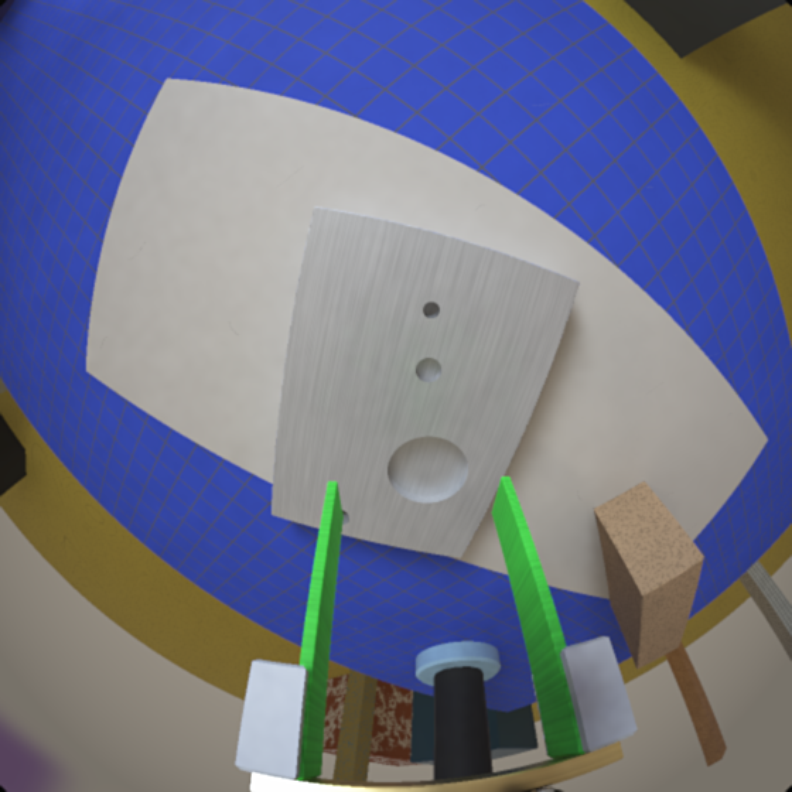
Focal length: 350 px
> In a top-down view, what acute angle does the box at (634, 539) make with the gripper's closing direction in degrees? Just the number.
62
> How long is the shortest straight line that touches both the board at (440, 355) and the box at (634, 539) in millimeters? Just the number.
86
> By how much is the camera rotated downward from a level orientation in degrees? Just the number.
68
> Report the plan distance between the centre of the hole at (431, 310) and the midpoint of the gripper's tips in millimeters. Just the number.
64
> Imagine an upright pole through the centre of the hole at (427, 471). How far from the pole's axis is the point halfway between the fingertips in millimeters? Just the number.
21
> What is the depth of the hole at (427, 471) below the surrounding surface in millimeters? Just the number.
6
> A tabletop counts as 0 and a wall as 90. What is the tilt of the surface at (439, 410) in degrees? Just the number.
0
